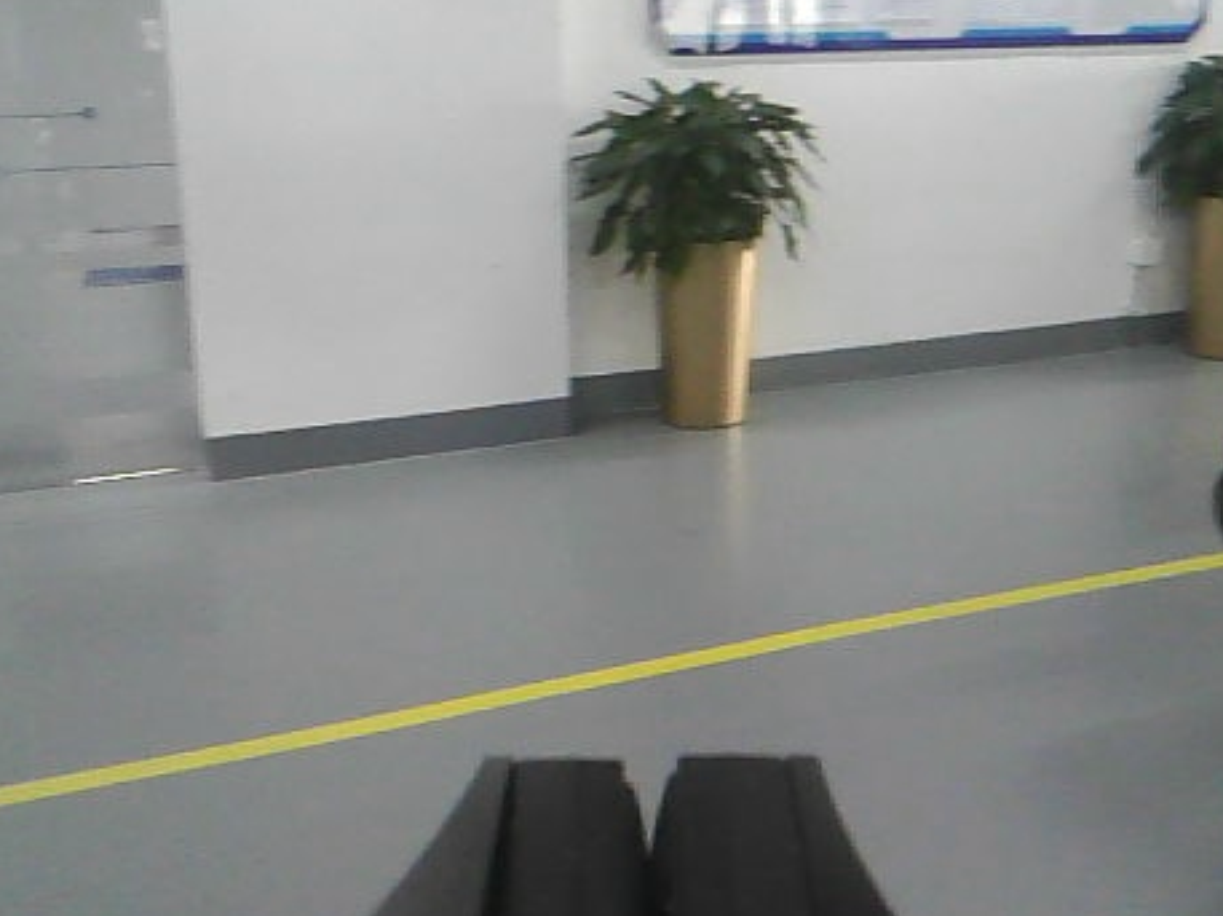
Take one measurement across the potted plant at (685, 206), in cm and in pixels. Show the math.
Actual size ≈ 78.2 cm
Edges: (663, 357), (704, 82)
Size in the image = √((704 − 663)² + (357 − 82)²) = 278 px
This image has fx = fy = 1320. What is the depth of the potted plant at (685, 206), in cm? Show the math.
Depth = focal length × actual size ÷ size in the image = 1320 × 78.2 ÷ 278 = 371.3 cm
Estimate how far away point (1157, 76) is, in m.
4.360
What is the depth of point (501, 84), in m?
3.526
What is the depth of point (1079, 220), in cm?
439.3
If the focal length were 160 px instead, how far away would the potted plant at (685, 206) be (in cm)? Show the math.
Depth = focal length × actual size ÷ size in the image = 160 × 78.2 ÷ 278 = 45.0 cm
